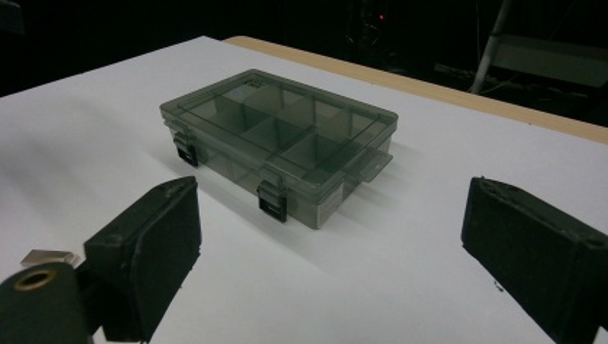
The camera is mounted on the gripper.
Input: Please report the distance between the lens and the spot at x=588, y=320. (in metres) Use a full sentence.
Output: The distance from the camera to the spot at x=588, y=320 is 0.061 m.
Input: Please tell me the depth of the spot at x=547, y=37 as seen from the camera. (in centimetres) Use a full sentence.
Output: Looking through the camera, the spot at x=547, y=37 is about 140.1 cm away.
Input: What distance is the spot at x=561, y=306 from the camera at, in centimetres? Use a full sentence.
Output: The depth of the spot at x=561, y=306 is 6.3 cm.
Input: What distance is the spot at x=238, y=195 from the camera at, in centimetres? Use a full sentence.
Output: Seen from the camera, the spot at x=238, y=195 lies at a depth of 28.1 cm.
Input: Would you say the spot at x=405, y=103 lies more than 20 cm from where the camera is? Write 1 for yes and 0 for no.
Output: 1
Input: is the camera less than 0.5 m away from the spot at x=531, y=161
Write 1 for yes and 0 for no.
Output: 1
